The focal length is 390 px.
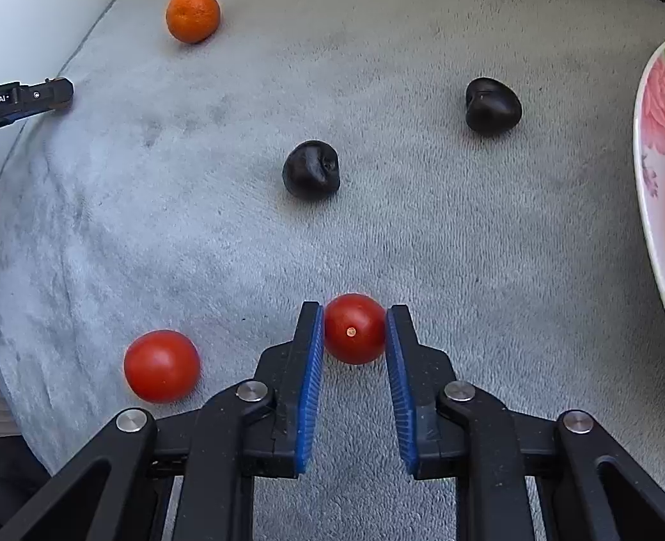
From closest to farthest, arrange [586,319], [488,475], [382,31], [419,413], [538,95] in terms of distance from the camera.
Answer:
[488,475]
[419,413]
[586,319]
[538,95]
[382,31]

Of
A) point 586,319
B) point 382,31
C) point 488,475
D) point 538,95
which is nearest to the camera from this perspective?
point 488,475

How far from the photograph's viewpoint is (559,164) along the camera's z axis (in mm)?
135

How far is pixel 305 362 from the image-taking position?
0.094m

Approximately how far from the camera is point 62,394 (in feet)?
0.609

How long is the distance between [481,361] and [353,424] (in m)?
0.052

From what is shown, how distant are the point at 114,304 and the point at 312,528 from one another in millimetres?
145

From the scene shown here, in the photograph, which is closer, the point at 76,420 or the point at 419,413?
the point at 419,413

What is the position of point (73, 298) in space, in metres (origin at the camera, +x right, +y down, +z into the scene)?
(-0.153, 0.022, 0.197)

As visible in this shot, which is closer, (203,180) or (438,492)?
(438,492)

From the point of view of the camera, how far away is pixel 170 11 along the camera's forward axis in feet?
0.647

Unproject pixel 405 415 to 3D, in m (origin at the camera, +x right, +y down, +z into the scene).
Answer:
(0.015, 0.032, 0.080)

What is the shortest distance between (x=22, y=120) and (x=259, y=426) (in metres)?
0.390

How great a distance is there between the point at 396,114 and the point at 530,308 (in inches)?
3.91

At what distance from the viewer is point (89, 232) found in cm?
20.4

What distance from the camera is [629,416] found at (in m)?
0.108

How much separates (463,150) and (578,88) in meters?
0.065

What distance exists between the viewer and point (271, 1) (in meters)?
0.206

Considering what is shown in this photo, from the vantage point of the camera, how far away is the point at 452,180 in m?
0.149

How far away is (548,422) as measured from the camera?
73 millimetres

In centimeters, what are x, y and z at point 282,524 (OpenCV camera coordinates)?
(-2.1, 10.5, 13.7)

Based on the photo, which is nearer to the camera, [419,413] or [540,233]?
[419,413]

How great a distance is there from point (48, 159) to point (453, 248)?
0.972ft
